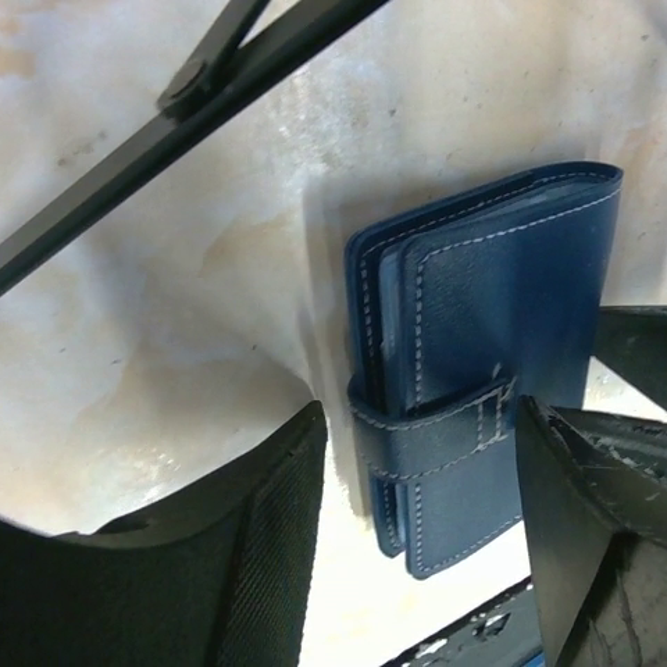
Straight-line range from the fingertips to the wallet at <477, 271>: 1.6 inches.
